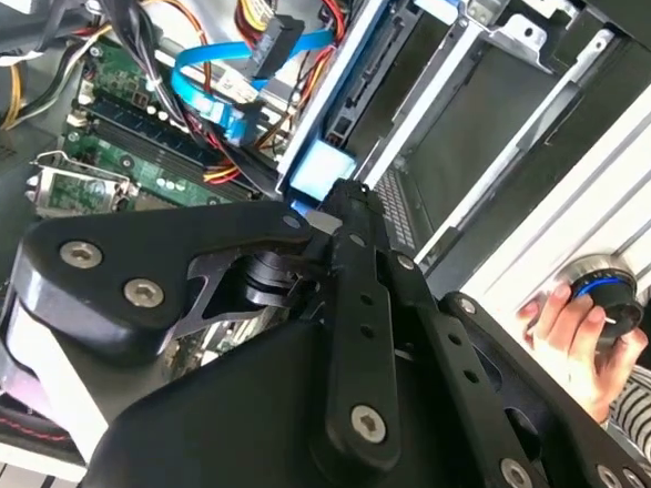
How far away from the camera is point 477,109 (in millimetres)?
276

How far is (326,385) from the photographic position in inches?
2.67

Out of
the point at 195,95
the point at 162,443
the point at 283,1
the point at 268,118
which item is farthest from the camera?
the point at 268,118

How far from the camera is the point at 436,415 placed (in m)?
0.081

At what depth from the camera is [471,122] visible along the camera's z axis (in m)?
0.275

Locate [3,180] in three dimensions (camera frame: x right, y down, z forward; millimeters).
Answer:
(-222, -44, 298)

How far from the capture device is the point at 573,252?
0.417 metres

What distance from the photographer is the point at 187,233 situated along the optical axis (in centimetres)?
8.9

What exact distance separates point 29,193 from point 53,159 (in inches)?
1.29

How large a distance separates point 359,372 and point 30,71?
370 mm

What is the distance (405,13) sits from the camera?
0.560ft

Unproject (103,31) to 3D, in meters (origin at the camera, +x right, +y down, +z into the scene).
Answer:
(-0.145, -0.139, 0.281)

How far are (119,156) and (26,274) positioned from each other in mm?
320

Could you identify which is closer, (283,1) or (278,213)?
(278,213)

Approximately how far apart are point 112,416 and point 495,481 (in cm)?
5.5

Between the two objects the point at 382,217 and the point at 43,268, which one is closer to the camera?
the point at 43,268

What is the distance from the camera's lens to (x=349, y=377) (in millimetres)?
70

